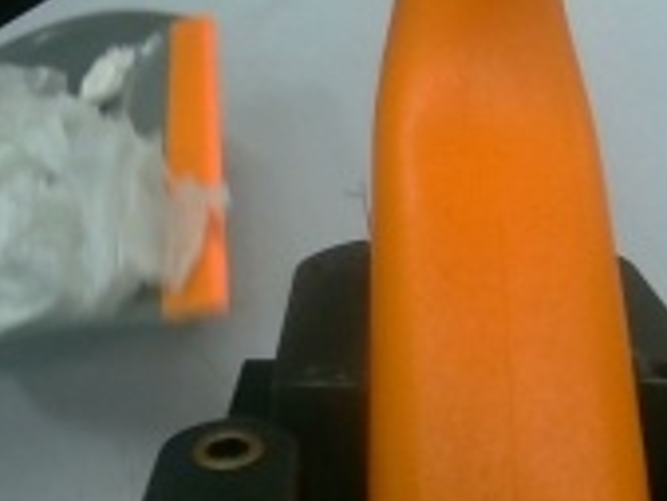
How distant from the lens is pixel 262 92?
40.0cm

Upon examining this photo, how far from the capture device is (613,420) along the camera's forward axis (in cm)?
7.2

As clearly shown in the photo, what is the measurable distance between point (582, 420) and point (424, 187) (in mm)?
27

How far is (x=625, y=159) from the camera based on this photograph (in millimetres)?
311

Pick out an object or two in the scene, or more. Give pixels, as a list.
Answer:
- dustpan (1,195)

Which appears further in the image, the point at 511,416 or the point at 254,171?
the point at 254,171

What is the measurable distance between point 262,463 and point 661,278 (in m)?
0.230

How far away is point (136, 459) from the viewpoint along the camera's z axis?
28.0 centimetres

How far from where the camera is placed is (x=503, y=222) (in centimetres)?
8.1

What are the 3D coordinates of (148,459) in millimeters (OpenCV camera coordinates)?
(-59, 68, 279)

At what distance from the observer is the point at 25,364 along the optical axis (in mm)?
323

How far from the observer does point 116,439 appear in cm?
28.9

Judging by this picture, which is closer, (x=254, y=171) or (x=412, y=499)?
(x=412, y=499)

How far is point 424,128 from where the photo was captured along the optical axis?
8.6 cm

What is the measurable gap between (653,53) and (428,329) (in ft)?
1.016

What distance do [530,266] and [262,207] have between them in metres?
0.273

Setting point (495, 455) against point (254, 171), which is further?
point (254, 171)

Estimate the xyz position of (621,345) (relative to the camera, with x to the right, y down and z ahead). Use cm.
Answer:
(2.6, 0.9, 7.6)
